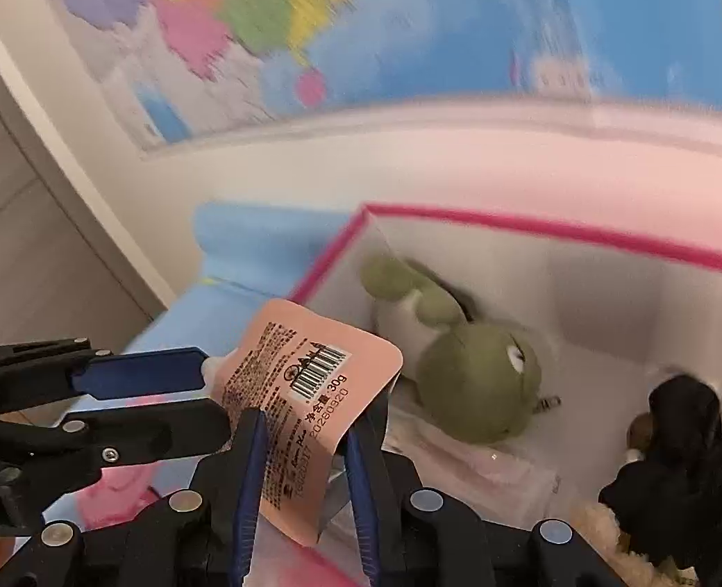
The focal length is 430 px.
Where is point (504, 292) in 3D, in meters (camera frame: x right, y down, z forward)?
(0.083, -0.001, 0.238)

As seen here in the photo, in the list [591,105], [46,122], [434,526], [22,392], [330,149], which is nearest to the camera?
[434,526]

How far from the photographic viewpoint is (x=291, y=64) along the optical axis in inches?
10.80

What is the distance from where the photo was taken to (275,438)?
0.118 m

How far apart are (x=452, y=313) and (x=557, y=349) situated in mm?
73

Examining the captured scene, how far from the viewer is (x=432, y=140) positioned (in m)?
0.254

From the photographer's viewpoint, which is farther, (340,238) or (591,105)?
(340,238)

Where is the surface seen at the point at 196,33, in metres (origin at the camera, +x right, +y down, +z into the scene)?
(-0.136, -0.232, 0.307)

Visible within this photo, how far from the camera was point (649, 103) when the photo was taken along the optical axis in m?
0.147

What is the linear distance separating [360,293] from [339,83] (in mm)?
141

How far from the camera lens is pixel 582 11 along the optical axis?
137mm

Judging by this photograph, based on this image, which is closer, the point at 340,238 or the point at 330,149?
the point at 340,238

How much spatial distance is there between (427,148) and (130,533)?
256 mm

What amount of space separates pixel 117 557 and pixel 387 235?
0.230 m

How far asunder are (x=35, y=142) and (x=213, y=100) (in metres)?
1.093

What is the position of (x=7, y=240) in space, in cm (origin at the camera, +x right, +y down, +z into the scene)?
(-107.6, -17.9, 97.9)

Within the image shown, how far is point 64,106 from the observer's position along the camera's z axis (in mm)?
763

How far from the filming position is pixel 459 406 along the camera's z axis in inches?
7.81

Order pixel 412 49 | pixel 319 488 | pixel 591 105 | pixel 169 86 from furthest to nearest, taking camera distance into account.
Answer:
pixel 169 86, pixel 412 49, pixel 591 105, pixel 319 488

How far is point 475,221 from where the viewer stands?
8.35 inches

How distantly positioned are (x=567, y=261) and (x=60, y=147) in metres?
1.395

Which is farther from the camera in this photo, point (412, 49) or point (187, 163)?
point (187, 163)

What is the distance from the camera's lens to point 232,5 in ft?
0.848
